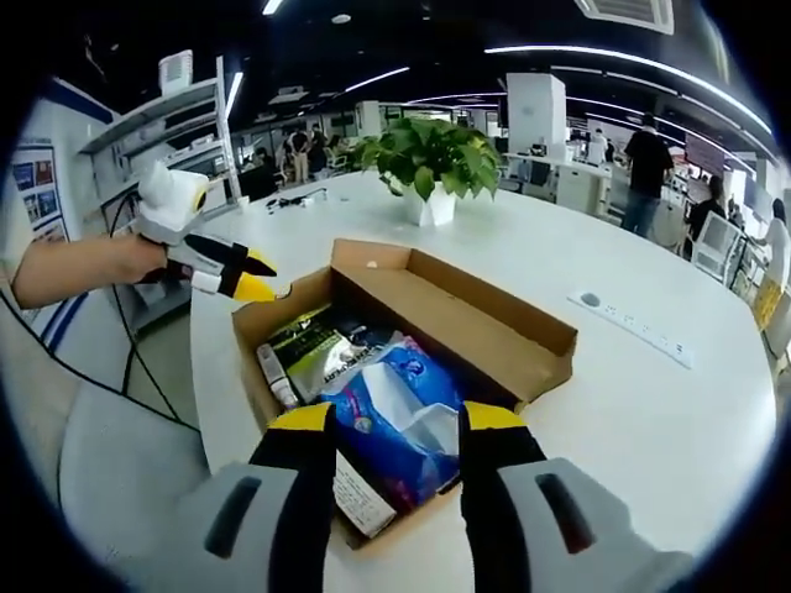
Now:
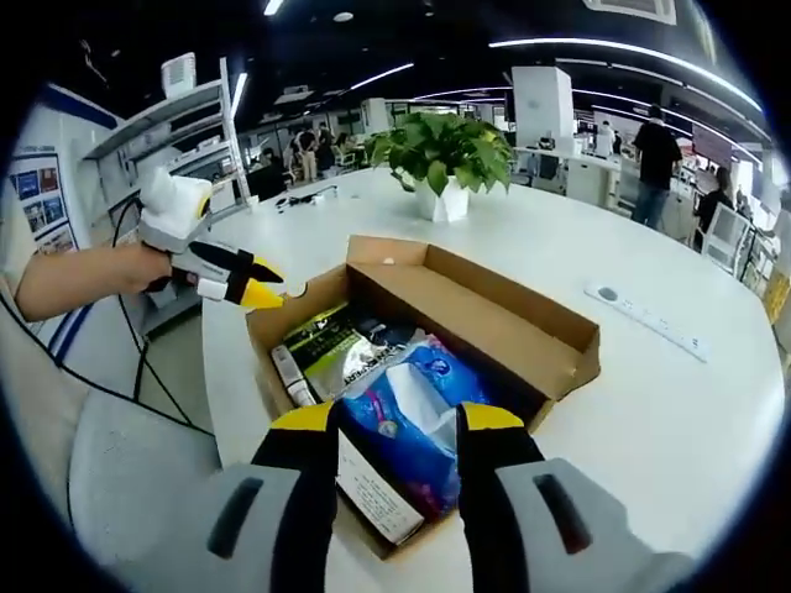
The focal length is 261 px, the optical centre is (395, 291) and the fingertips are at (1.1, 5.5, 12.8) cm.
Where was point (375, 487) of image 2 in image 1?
[349, 480]
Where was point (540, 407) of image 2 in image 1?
[513, 408]
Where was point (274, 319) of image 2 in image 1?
[260, 318]
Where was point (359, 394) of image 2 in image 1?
[337, 391]
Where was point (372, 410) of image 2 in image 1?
[349, 407]
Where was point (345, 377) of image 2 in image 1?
[325, 375]
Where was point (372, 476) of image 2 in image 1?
[347, 470]
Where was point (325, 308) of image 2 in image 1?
[309, 309]
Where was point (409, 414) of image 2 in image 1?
[383, 411]
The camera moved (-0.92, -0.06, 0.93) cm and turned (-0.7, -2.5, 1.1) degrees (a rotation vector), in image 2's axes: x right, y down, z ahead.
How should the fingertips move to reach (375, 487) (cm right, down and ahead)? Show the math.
Same point in image 1: (349, 480)
Lens distortion: too large to triangulate
Depth by eye ≈ 13.8 cm
Right of the camera ≈ -1.4 cm
Down from the camera ≈ 13.1 cm
From the fingertips = (right, down, depth) − fingertips = (-1.4, 13.1, 13.8) − (1.1, 5.5, 12.8) = (-2.5, 7.6, 1.0) cm
Between the fingers? no
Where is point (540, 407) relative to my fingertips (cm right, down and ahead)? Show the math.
Same point in image 1: (513, 408)
Lens distortion: too large to triangulate
Depth by eye ≈ 15.5 cm
Right of the camera ≈ 10.6 cm
Down from the camera ≈ 8.4 cm
From the fingertips = (right, down, depth) − fingertips = (10.6, 8.4, 15.5) − (1.1, 5.5, 12.8) = (9.5, 2.9, 2.7) cm
Between the fingers? no
